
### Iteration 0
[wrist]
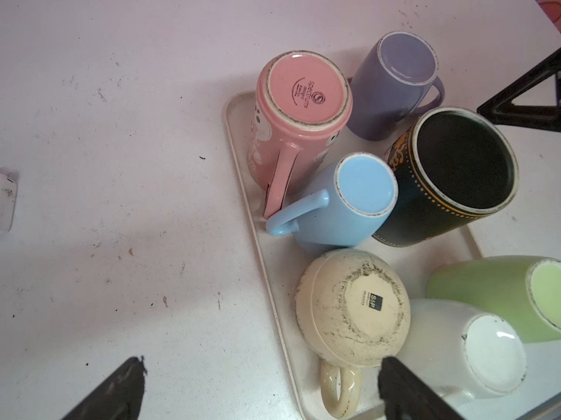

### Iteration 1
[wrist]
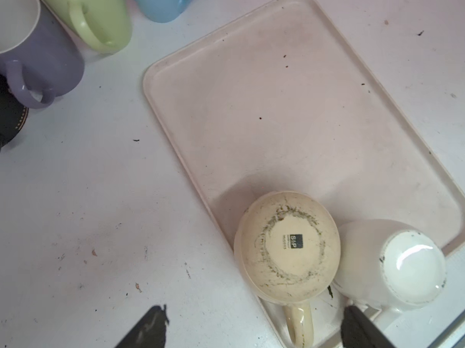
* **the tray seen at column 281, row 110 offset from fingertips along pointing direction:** 11 inches
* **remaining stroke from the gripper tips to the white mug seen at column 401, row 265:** 3 inches
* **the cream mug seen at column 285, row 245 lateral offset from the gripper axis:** 1 inch to the right
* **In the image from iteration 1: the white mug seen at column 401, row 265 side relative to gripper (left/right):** right
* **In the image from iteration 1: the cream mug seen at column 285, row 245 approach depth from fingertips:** 4 inches
